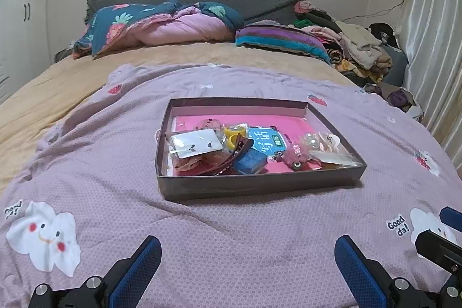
### Can you tell how far the white earring card seen at x=196, y=142 is from the camera in mm? No need to be exact. Number only.
280

### Depth of the shallow dark box seen at x=261, y=186 from the viewer in mm? No need to be exact. Number only.
263

### Is the small blue box seen at x=249, y=162 or the blue card seen at x=267, y=141 the nearer one?
small blue box

### Measure how far the shallow dark box seen at x=261, y=186 and the white earring card seen at x=196, y=142 are from each other. (Unit: mm) No need to be exact. Number only.
106

### What is the maximum extent of the white earring card seen at x=196, y=142 in mm? No need to be exact. Number only.
70

